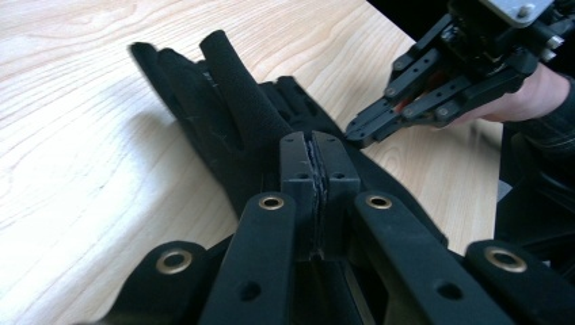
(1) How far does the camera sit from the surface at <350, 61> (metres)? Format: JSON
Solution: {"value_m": 0.32}
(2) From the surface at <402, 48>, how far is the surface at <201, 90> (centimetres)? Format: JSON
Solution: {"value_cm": 34}
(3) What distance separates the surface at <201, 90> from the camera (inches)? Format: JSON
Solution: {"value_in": 7}
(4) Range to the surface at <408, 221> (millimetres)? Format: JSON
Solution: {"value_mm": 68}
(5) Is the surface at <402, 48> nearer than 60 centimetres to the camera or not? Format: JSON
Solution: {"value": true}
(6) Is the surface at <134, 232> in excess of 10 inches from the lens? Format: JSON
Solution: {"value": false}
